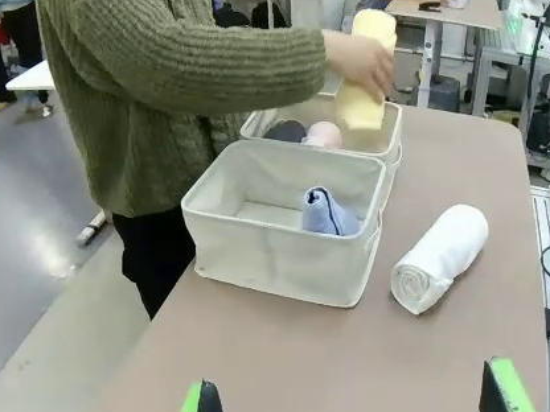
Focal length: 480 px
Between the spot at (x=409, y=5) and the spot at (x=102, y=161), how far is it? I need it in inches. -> Roughly 79.0 inches.
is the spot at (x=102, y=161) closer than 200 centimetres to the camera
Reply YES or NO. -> YES
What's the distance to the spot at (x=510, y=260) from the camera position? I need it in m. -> Close to 0.766 metres.
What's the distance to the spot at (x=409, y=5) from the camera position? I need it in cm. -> Looks like 228.0 centimetres.
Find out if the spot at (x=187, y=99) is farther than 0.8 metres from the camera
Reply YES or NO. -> NO
